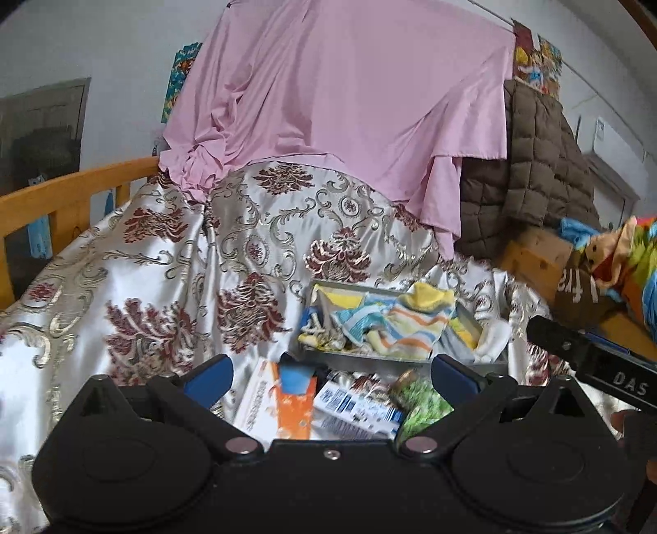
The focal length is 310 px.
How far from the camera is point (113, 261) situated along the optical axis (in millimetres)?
341

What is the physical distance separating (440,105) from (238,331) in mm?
1127

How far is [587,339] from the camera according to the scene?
0.421ft

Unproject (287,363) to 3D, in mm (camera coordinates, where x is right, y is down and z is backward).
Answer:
(-56, 99, -368)

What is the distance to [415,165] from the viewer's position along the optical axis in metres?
1.082

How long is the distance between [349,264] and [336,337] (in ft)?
1.023

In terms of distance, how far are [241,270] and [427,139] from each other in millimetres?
878

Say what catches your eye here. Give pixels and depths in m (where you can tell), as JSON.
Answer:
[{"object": "grey tray", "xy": [325, 356]}, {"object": "brocade bedspread", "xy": [144, 288], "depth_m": 0.354}]

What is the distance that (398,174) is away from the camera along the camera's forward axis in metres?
1.126

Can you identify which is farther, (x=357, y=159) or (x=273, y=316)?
(x=357, y=159)

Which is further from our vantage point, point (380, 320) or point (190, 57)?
point (190, 57)

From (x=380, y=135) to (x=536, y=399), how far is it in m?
1.198

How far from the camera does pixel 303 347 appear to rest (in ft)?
1.442

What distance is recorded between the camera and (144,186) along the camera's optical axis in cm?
65.5

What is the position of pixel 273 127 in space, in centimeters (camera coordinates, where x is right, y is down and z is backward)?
(-22.9, -60.4, -106.2)

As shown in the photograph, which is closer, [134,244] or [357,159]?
[134,244]

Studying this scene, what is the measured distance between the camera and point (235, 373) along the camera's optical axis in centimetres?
38.4

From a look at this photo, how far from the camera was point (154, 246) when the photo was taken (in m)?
0.431
